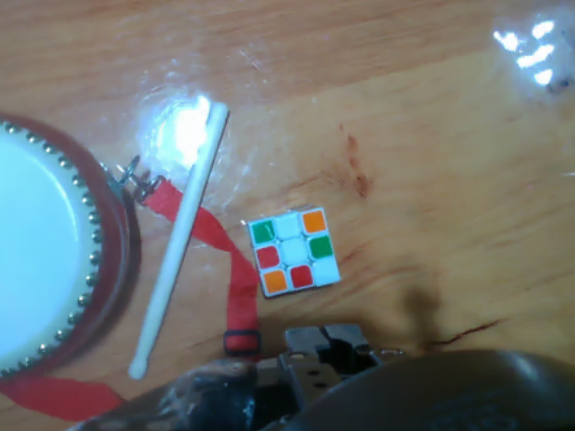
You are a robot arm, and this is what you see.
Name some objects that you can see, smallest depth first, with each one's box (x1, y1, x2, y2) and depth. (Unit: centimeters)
1. rubik's cube: [248, 208, 340, 297], 41.5 cm
2. white wooden drumstick: [128, 103, 228, 379], 46.5 cm

